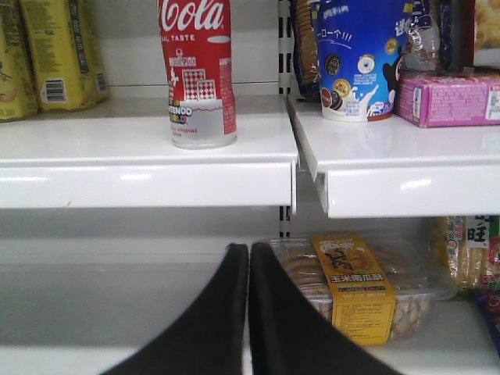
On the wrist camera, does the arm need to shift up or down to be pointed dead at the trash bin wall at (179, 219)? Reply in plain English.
I can't spot any trash bin wall.
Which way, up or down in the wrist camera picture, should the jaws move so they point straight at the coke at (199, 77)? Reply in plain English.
Direction: up.
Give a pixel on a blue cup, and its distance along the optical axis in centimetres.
(358, 58), 33.8 centimeters
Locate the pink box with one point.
(445, 98)
